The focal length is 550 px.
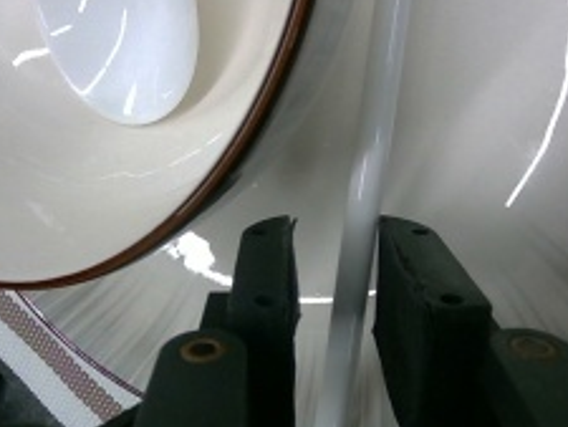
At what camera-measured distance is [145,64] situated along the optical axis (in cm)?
12.7

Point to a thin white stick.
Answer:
[359, 213]

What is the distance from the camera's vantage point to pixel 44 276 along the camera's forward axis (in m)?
0.089

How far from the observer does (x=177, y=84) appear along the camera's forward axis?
0.126 metres

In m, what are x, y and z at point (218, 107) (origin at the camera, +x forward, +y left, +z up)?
(0.132, 0.016, 0.025)

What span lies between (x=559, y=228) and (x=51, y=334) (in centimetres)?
16.7

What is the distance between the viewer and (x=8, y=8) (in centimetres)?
13.0

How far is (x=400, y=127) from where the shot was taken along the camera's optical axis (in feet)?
0.430

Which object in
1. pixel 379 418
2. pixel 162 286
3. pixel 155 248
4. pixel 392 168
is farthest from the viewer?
pixel 162 286

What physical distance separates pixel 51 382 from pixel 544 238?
17.4 cm

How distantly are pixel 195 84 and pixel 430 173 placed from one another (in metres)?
0.060

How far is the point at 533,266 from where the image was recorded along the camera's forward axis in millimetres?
120

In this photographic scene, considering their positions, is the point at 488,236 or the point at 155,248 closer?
the point at 155,248

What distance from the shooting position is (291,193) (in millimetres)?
145

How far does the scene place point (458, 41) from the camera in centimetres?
12.3

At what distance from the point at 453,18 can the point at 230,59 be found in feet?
0.168

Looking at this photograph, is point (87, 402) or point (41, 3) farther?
point (87, 402)

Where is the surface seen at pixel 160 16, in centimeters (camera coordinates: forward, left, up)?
(12.0, 2.7, 4.3)
